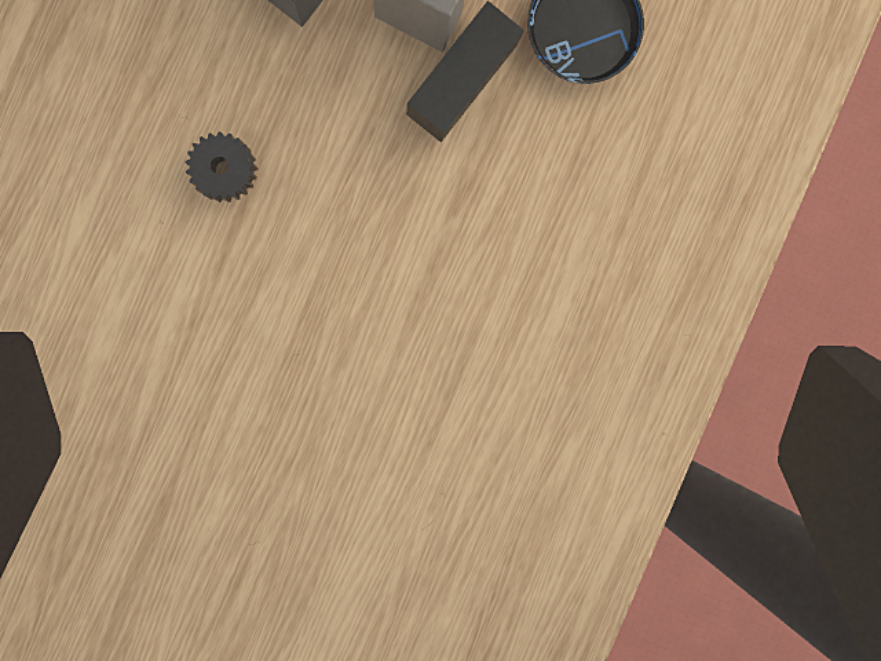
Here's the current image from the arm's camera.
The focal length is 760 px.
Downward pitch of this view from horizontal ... 86°
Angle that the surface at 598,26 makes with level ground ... 0°
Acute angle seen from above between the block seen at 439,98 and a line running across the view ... 52°
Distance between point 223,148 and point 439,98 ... 11.7 centimeters
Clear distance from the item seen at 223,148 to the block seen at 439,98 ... 8.6 centimeters
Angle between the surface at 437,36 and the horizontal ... 90°
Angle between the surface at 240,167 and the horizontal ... 0°
